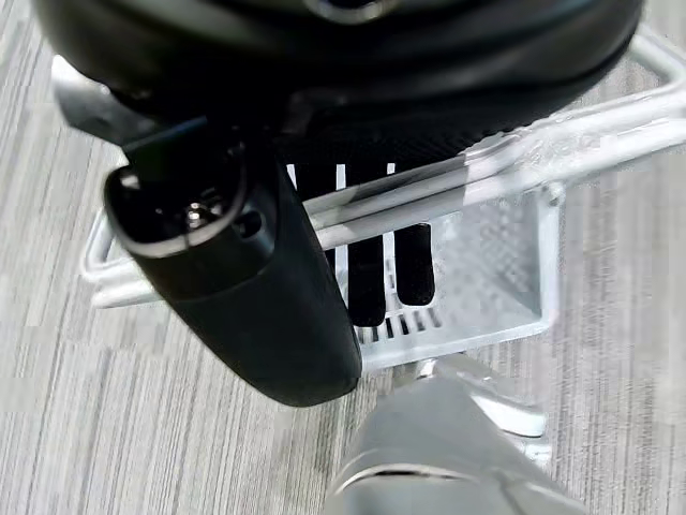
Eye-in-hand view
Prompt: Which is closest to the camera between the surface at [243, 334] and the surface at [321, 216]?
[A] the surface at [243, 334]
[B] the surface at [321, 216]
Response: A

Prompt: Taking depth into account, what's the distance between the surface at [345, 366] and the surface at [236, 249]?
[A] 1.9 inches
[B] 3.3 inches
Response: A

Prompt: Need to know the nearer one: the surface at [345, 366] or the surface at [236, 249].
[A] the surface at [236, 249]
[B] the surface at [345, 366]
Response: A

Prompt: What's farther from the viewpoint: the surface at [463, 490] or the surface at [638, 153]?
[A] the surface at [638, 153]
[B] the surface at [463, 490]
Response: B

Prompt: What's the camera's distance to the surface at [409, 443]?
[A] 3.3 inches
[B] 5.3 inches
[C] 8.5 inches
Response: B

